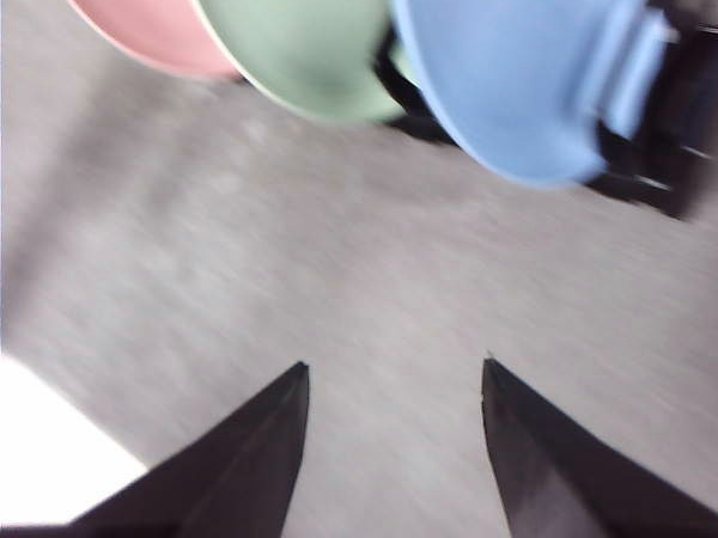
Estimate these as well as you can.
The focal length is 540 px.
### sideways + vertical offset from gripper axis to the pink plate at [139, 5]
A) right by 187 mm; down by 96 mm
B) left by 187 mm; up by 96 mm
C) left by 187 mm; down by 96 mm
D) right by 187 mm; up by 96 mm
B

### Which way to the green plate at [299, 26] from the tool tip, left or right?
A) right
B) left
B

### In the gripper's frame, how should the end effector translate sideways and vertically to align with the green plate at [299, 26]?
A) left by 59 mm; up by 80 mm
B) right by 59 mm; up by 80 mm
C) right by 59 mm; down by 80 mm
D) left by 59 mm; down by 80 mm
A

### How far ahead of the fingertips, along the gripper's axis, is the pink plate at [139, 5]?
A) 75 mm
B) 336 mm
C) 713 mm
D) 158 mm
B

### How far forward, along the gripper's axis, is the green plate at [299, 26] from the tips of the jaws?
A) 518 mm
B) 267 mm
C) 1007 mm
B

